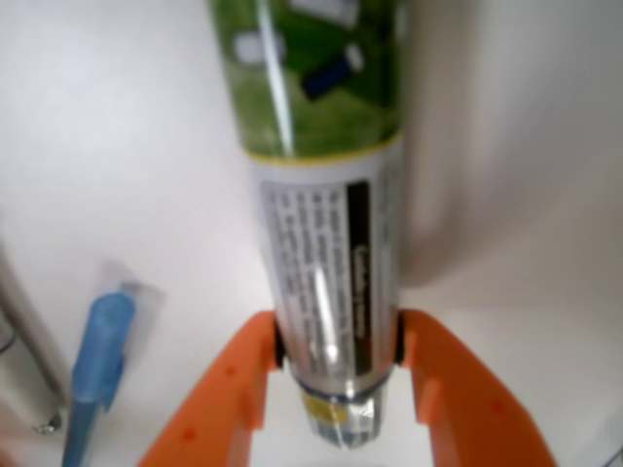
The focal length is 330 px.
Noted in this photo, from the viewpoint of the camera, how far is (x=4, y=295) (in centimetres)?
7.7

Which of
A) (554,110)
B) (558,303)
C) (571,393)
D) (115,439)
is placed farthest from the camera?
(115,439)

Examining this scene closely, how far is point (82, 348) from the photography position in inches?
3.03

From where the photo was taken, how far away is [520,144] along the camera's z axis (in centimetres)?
4.9

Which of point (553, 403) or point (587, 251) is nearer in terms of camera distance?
point (587, 251)

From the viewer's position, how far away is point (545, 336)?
7.6cm

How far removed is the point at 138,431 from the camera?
0.121 meters

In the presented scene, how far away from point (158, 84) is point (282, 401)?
9.1cm

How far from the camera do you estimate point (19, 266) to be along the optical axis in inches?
2.76

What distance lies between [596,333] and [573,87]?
0.193ft

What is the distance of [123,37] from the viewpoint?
0.139ft

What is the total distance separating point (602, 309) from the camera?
70 mm

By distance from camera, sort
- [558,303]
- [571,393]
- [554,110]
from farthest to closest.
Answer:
1. [571,393]
2. [558,303]
3. [554,110]

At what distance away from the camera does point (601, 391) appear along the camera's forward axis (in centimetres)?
8.9

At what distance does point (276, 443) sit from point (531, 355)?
0.299ft

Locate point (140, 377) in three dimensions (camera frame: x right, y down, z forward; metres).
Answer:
(-0.053, 0.040, 0.097)

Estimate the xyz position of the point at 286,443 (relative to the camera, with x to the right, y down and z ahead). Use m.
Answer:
(-0.013, 0.074, 0.121)

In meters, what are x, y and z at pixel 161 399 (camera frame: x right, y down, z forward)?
(-0.051, 0.051, 0.105)

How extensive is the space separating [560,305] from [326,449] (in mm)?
96

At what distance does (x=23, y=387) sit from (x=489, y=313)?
0.121 m

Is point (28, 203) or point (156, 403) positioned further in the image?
point (156, 403)

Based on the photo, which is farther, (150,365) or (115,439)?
(115,439)

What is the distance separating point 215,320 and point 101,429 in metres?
0.088
